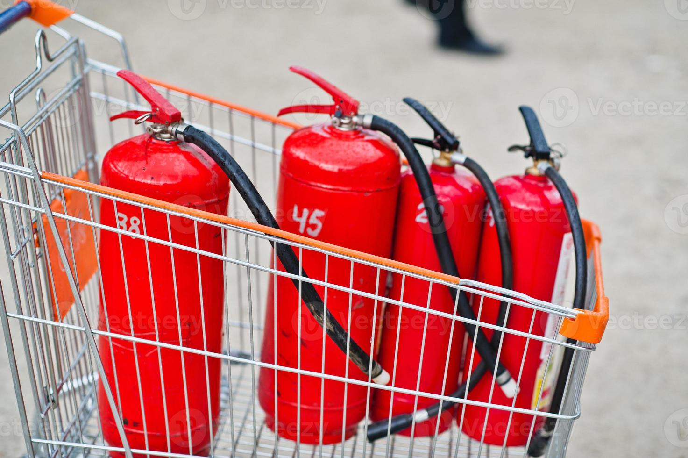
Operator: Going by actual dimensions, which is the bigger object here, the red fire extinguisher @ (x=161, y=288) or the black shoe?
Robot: the red fire extinguisher
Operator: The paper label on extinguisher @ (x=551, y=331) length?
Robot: 0.25 metres
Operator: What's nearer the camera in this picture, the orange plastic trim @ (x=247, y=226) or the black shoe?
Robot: the orange plastic trim
